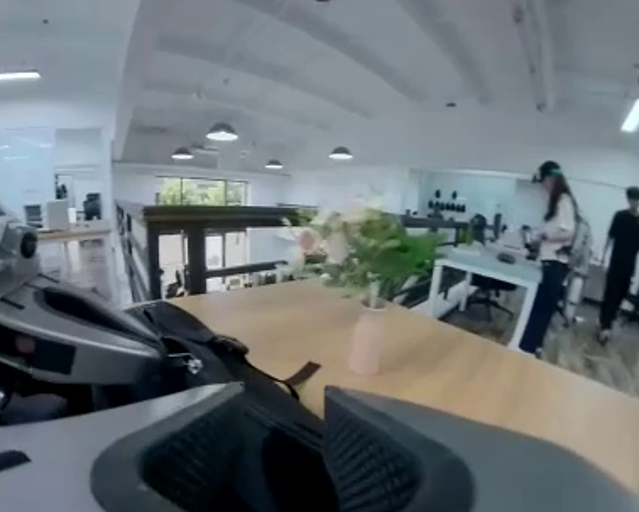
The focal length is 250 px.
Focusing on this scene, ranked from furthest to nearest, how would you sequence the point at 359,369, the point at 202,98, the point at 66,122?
the point at 202,98 > the point at 66,122 > the point at 359,369

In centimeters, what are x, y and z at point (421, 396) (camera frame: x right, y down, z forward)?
(17.7, 23.2, 38.8)

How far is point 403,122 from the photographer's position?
220.22 inches

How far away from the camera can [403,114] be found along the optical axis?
5.55m

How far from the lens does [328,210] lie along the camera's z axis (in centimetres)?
35.4

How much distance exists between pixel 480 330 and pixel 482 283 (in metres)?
0.74

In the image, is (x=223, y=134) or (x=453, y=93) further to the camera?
(x=453, y=93)

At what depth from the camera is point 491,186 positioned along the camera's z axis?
4.86 metres

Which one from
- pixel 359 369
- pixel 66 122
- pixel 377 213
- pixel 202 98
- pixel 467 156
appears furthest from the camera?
pixel 467 156

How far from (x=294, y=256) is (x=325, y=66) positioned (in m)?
4.97

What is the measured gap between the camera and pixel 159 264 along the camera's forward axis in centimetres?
71.7

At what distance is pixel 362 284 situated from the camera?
1.235 ft

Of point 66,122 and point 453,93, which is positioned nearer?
point 66,122

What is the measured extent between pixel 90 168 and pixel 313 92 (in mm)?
4711

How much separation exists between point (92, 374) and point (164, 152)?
6385mm

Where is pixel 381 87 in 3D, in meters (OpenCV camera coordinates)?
(1.314, -3.380, 4.623)

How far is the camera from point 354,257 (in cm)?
37.2

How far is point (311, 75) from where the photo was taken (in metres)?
4.28

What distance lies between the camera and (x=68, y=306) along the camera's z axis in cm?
11.7

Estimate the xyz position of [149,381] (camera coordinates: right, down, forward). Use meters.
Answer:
(-0.104, 0.079, 0.127)

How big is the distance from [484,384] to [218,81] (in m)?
5.50

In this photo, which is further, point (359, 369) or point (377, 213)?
point (359, 369)

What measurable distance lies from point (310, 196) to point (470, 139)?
13.681 feet
